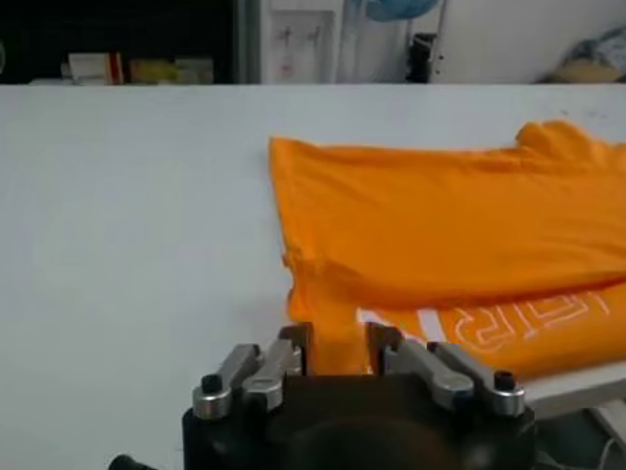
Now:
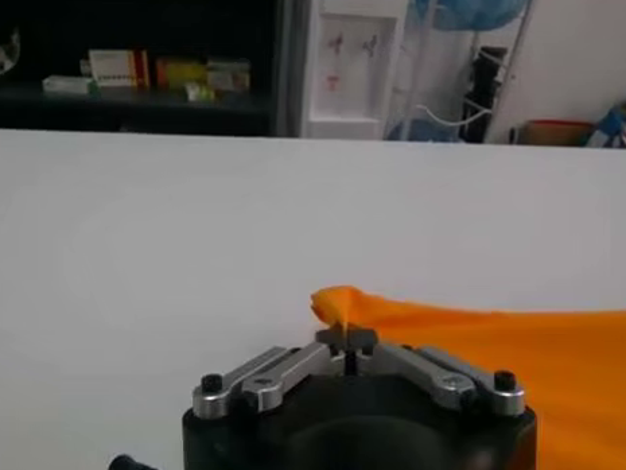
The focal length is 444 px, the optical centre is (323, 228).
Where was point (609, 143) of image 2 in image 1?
hidden
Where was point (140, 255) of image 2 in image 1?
[158, 136]
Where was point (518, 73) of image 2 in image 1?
[445, 54]
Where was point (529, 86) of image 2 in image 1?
[461, 67]
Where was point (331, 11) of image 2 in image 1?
[278, 8]
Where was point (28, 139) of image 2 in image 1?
[68, 91]
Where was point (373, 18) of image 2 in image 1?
[314, 11]
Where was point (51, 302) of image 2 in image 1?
[114, 153]
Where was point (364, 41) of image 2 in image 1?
[309, 32]
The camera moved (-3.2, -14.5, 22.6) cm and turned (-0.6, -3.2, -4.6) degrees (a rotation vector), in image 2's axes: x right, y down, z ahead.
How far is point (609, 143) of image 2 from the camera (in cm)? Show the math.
In image 1: hidden, so can't triangulate
Depth by eye ≈ 188.0 cm
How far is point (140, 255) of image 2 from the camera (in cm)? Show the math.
In image 1: (158, 136)
Lens distortion: small
Without the rotation = (158, 136) rotated by (0.6, 3.2, 4.6) degrees = (193, 121)
Parallax in y = 121 - 255 = -134 px
Pixels from centre = 121 - 228 = -107 px
Depth = (focal length * move down - pixels from centre * move ahead) / parallax = (444 * (-14.5) - (-107) * 22.6) / (-134) = (-6438 - (-2418.2)) / (-134) = -4019.8 / (-134) = 30.0 cm
